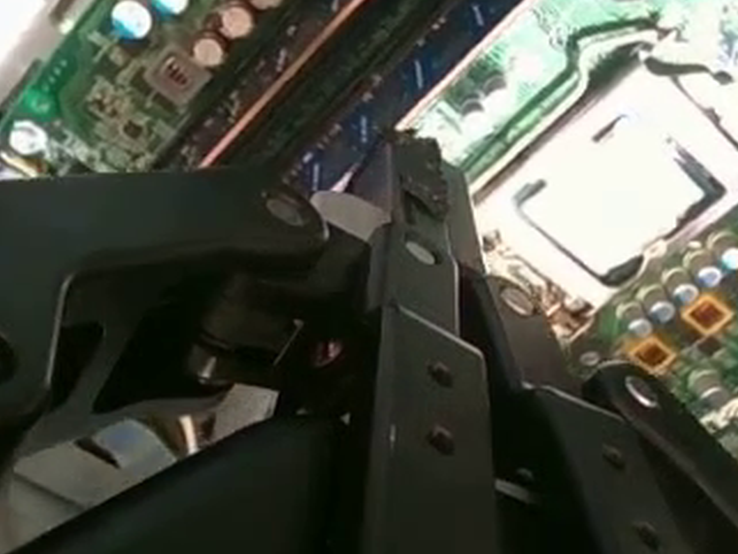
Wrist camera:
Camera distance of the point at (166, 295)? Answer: around 101 mm
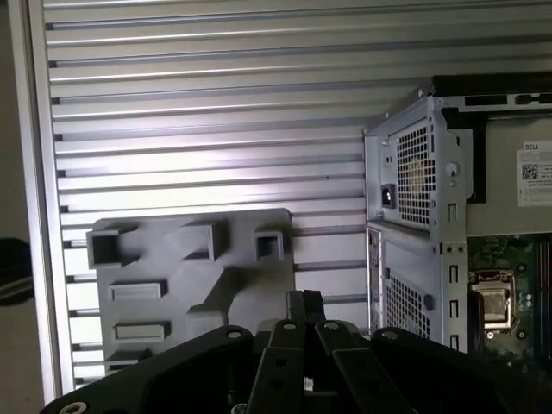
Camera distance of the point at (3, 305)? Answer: around 1163 mm
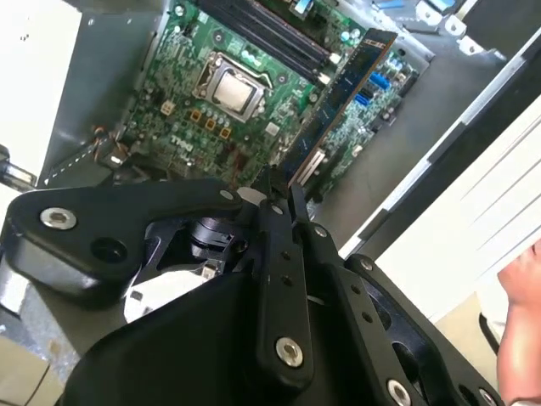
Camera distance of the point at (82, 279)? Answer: around 62 mm
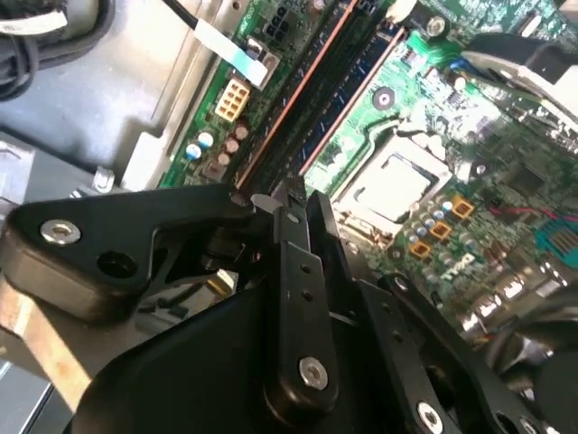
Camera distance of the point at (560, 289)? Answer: around 197 mm
